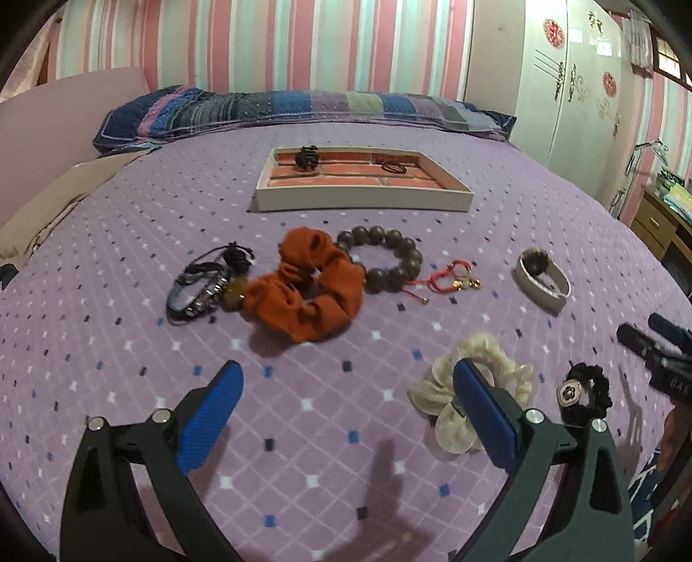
breadth of the orange scrunchie:
2.8 inches
the purple patterned bedspread at (119, 279) to the orange scrunchie at (272, 297) dist:
8.6 inches
